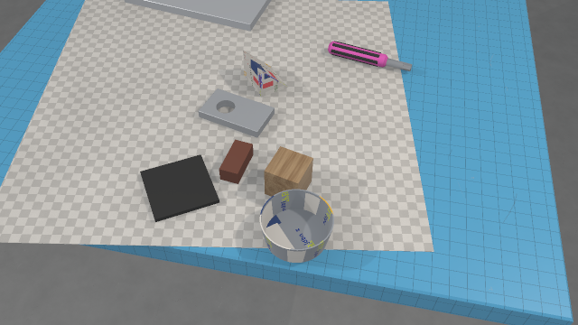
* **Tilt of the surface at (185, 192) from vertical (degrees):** 90
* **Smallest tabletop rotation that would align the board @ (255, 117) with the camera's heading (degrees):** 66
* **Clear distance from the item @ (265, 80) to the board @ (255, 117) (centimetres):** 1.8
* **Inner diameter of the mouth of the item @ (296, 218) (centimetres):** 6.5
